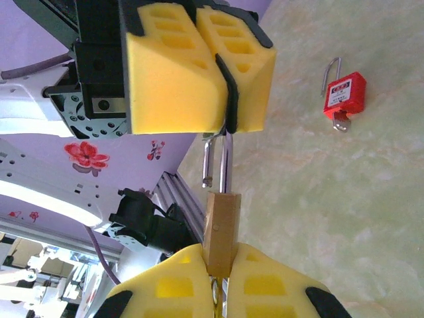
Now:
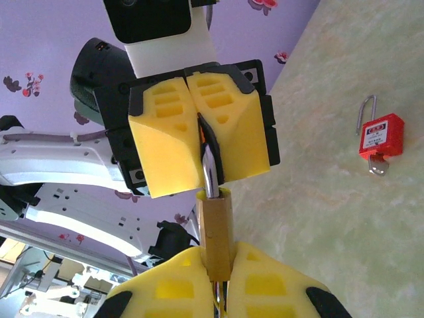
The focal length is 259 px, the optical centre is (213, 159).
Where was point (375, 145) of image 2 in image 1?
[339, 102]
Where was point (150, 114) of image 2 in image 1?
moved
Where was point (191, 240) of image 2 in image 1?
[156, 209]
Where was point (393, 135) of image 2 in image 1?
[356, 92]
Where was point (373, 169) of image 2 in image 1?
[337, 125]
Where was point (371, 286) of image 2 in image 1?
[332, 235]
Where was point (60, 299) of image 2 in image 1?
[15, 284]
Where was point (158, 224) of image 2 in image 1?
[119, 191]
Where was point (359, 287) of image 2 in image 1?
[321, 237]
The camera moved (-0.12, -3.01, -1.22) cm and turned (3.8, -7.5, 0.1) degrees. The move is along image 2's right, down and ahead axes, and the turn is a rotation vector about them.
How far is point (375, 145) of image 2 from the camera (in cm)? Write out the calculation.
Match in image 1: (339, 102)
Lens distortion: small
Corrected for the turn = (339, 102) rotated by (-3.8, 7.5, -0.1) degrees = (382, 116)
Disparity in y = 116 - 145 = -29 px
Pixels from centre = 116 - 159 = -43 px
Depth = (focal length * move down - pixels from centre * move ahead) / disparity = (259 * (-3.01) - (-43) * (-1.22)) / (-29) = (-779.59 - 52.46) / (-29) = -832.05 / (-29) = 28.7 cm
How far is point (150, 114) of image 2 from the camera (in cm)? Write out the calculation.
Match in image 1: it moved, so can't triangulate
Estimated depth ~ 9.5 cm
